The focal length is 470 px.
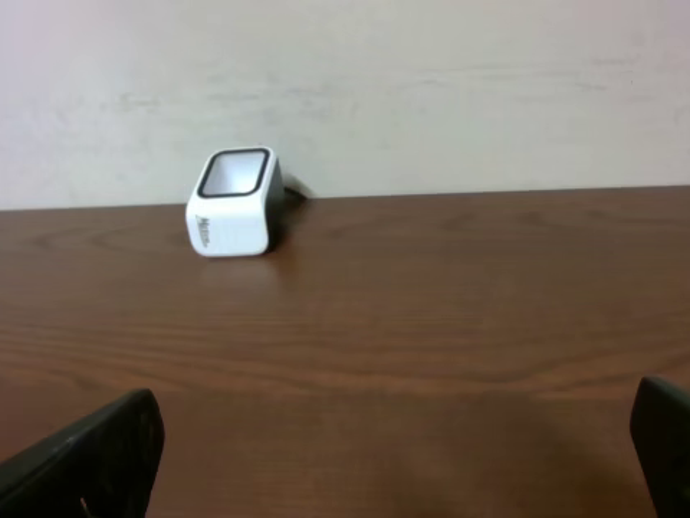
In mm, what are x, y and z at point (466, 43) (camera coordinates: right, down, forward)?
(134, -236, 499)

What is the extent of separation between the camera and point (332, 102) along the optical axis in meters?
0.56

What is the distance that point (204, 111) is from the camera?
0.60 metres

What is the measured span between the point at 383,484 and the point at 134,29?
0.57m

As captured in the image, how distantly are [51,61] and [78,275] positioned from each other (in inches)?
11.33

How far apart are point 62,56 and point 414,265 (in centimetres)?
51.3

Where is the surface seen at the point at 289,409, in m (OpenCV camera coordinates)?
(-0.036, 0.101, 0.318)

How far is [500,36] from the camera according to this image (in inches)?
19.23

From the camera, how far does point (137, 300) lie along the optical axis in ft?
1.54

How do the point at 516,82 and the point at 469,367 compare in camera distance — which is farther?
the point at 516,82

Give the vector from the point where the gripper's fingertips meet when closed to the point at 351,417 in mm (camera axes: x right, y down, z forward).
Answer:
(-4, 68, 209)

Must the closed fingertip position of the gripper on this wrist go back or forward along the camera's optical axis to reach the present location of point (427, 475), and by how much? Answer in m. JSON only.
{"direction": "forward", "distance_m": 0.164}

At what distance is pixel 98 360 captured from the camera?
0.40 meters

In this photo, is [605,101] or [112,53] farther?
[112,53]

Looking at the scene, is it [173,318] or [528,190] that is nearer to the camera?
[173,318]

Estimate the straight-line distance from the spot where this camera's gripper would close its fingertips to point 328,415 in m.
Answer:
0.23

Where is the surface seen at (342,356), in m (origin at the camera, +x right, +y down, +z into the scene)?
(-0.001, 0.073, 0.355)

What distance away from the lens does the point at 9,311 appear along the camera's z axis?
19.20 inches

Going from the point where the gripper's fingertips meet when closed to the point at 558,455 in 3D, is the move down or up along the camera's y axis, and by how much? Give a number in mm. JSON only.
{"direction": "down", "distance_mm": 77}

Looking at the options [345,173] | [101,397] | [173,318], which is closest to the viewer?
[101,397]

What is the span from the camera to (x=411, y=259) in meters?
0.46

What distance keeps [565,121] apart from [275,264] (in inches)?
14.40

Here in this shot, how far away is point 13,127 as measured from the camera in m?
0.67

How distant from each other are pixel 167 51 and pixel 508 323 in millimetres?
501

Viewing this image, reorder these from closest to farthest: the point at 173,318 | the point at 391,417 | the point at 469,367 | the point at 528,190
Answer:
1. the point at 391,417
2. the point at 469,367
3. the point at 173,318
4. the point at 528,190

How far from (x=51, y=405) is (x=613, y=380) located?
0.40 m

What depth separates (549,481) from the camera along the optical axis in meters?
0.24
